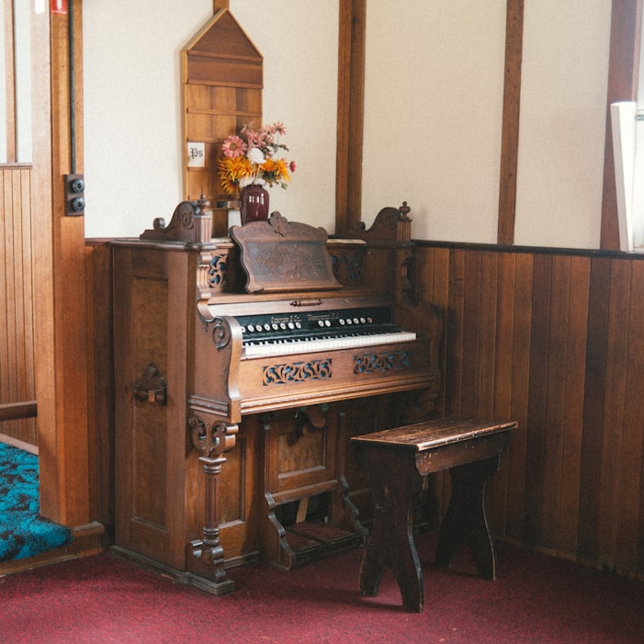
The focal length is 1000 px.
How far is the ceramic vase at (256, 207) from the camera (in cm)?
458.2
